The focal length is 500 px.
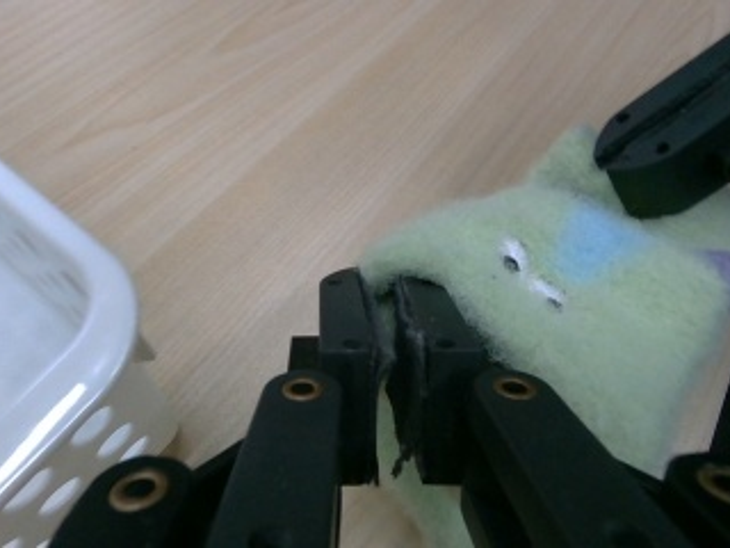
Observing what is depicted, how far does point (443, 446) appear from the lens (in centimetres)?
7.5

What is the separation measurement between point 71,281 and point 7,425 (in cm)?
3.4

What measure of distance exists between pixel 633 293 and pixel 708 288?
0.055ft

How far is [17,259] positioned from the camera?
0.137 m

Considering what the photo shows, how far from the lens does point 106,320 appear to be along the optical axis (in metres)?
0.075

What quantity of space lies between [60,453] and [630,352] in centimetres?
11.5

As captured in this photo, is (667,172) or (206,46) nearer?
(667,172)

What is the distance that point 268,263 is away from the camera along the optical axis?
7.09 inches

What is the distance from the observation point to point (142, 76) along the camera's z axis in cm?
22.7

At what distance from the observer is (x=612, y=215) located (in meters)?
0.113

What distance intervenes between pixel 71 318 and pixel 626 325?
155mm

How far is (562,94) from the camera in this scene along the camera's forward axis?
9.72 inches

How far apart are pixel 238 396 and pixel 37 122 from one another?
15.6 centimetres

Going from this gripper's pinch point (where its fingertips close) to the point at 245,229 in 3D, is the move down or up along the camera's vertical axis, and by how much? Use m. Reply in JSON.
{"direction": "up", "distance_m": 0.023}

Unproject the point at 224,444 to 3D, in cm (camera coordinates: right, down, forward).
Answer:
(-4.2, 5.1, 14.6)

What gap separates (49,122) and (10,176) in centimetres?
14.6

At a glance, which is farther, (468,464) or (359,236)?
(359,236)

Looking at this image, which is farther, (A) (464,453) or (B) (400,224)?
(B) (400,224)

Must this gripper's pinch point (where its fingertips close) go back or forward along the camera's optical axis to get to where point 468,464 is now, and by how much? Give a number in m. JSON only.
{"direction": "back", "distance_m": 0.039}

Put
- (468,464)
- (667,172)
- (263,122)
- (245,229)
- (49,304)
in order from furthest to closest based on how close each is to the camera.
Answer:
1. (263,122)
2. (245,229)
3. (49,304)
4. (667,172)
5. (468,464)

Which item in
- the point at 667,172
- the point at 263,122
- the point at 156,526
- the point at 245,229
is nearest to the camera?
the point at 156,526

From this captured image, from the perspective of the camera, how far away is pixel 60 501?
103 mm

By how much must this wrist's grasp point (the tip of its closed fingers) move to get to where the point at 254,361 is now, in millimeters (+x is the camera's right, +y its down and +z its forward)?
(-40, 22, 47)

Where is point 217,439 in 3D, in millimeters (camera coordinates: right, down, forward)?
(-44, 50, 146)

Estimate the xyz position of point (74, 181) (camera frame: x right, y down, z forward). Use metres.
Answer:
(-0.117, -0.037, 0.191)

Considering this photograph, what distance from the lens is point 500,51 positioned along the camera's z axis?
26.2 cm

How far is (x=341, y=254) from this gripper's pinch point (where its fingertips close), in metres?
0.075
